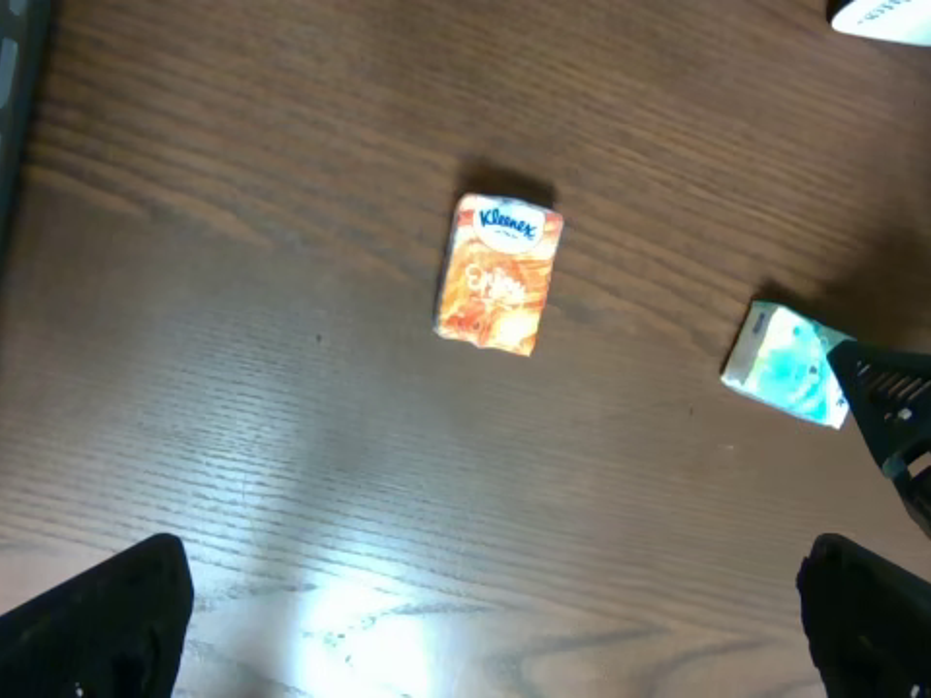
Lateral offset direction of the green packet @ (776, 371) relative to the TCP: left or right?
Right
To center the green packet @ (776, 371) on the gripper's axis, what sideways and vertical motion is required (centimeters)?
Right 16.1 centimeters; down 9.4 centimeters
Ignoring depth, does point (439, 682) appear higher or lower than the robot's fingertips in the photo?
Lower
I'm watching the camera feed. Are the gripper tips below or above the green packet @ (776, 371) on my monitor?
Below
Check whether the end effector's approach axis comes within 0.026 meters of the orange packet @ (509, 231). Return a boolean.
True
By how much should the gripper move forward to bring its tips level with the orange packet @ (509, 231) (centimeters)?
23.4 centimeters
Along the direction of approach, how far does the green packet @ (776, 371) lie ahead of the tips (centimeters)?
24.3 centimeters
